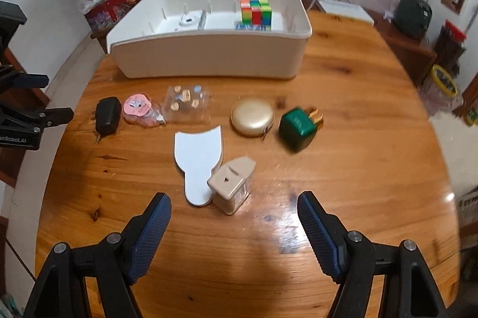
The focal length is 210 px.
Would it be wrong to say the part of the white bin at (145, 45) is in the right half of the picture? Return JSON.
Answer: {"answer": "yes"}
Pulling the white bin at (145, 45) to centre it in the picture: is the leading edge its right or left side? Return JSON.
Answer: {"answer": "right"}
